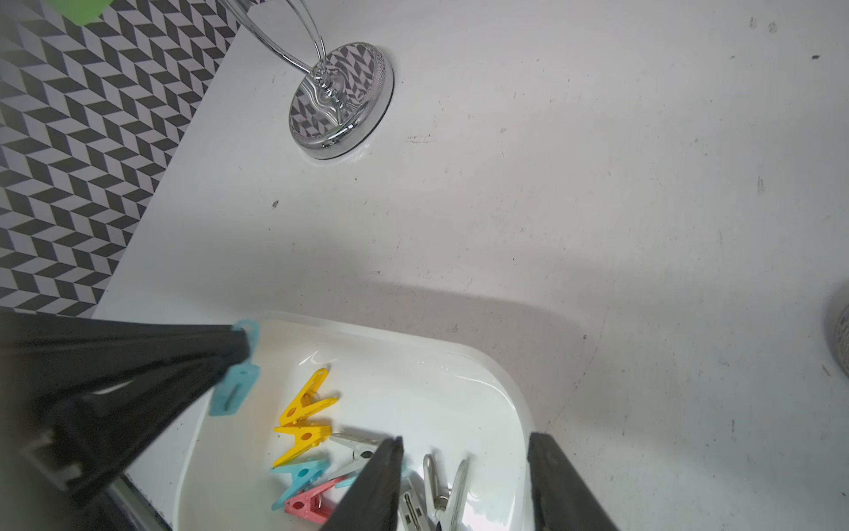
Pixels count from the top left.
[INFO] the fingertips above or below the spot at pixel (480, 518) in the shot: Above.
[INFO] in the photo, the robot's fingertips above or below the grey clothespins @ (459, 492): Above.
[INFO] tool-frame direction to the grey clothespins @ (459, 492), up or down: Down.
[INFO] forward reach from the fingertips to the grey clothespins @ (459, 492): 0.054 meters.
